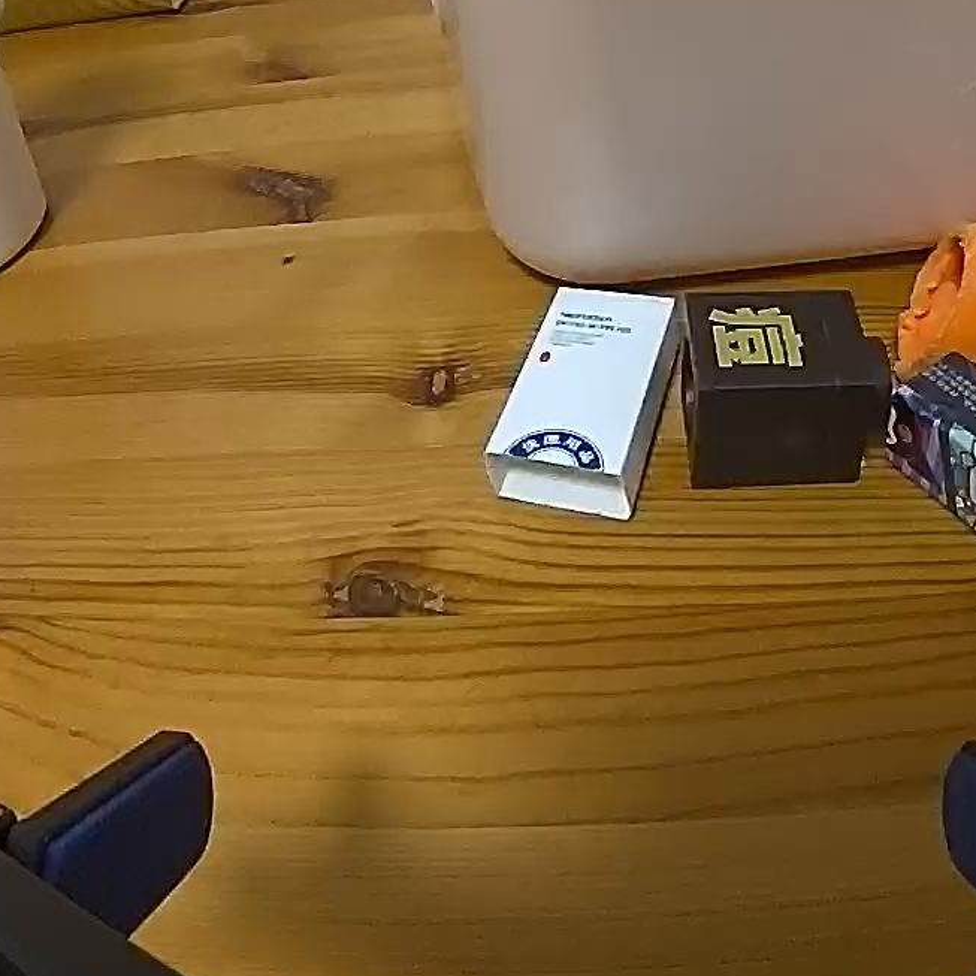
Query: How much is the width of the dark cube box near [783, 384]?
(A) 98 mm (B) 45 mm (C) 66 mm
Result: B
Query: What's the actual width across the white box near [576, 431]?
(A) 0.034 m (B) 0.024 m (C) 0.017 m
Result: A
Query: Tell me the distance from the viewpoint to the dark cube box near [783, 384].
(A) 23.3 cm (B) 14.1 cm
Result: A
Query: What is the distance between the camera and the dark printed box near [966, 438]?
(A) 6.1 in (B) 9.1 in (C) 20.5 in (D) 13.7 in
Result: B
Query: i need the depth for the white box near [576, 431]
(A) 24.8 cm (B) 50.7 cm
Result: A
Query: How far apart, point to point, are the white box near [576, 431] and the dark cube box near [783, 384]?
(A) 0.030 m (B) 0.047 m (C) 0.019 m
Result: B
